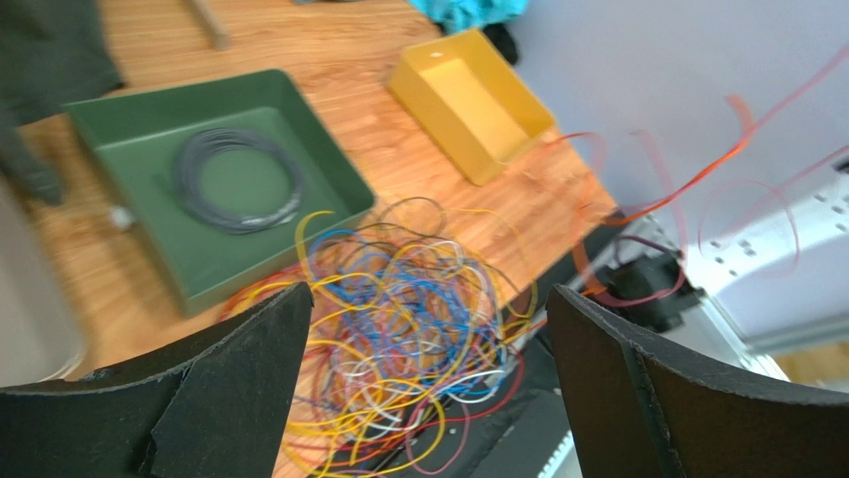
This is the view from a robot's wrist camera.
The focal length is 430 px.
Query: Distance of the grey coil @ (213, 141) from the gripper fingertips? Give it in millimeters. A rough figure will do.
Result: about 380 millimetres
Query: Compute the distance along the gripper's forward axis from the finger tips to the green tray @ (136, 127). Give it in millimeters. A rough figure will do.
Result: about 250 millimetres
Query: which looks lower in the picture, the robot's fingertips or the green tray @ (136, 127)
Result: the robot's fingertips
